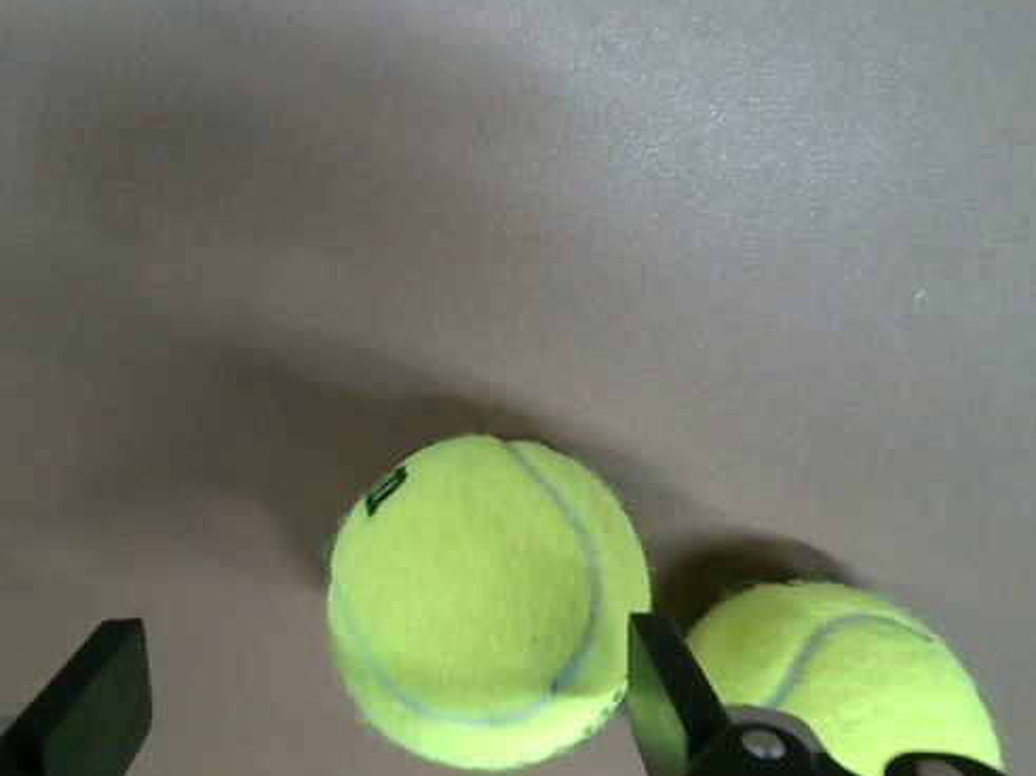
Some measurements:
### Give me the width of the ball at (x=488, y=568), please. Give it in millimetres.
That'd be about 55 mm.

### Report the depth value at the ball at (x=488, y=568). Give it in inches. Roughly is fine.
5 in, roughly.

